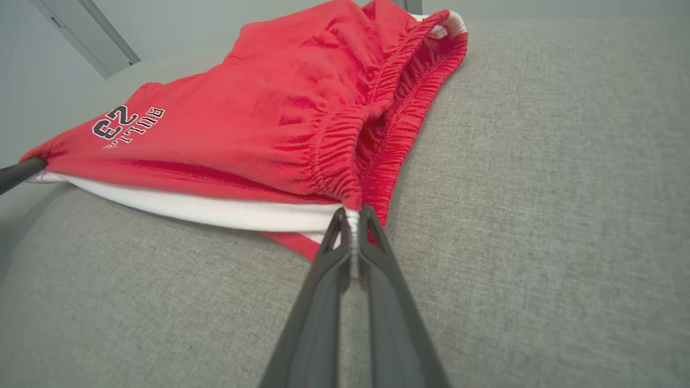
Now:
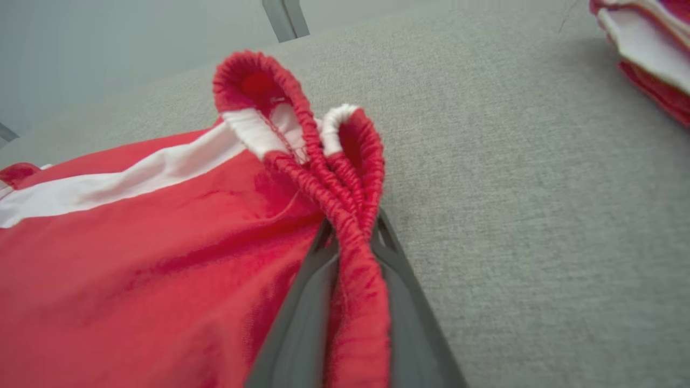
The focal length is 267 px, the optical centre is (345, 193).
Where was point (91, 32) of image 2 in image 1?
out of view
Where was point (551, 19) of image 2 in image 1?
out of view
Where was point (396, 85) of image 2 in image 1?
[515, 138]
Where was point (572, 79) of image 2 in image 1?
out of view
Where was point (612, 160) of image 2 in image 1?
out of view
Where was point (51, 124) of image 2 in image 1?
[156, 63]
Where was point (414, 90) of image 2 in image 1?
[537, 153]
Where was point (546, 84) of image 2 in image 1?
out of view
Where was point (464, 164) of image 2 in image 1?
[578, 293]
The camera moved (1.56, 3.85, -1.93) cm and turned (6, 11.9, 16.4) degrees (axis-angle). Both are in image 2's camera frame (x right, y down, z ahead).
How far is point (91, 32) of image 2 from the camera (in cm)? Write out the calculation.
Match in image 1: out of view, so can't triangulate
Estimated depth ≈ 57.1 cm
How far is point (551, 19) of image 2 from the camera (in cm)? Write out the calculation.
Match in image 1: out of view, so can't triangulate
Estimated depth ≈ 18.9 cm
